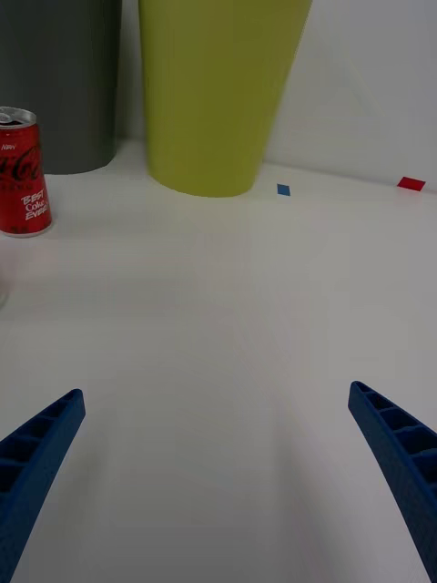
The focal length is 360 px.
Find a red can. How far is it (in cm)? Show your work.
Location: (23, 191)
Edge pixels: (25, 110), (25, 236)
Size in the image = 236 − 110 = 126 px
Real size ≈ 11.1 cm
Depth = focal length × real size / size in the image = 360 × 11.1 / 126 = 31.7 cm
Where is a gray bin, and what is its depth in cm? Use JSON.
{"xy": [68, 67], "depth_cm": 37.9}
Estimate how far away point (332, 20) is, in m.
0.486
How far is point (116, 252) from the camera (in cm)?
35.1
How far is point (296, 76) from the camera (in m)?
0.532
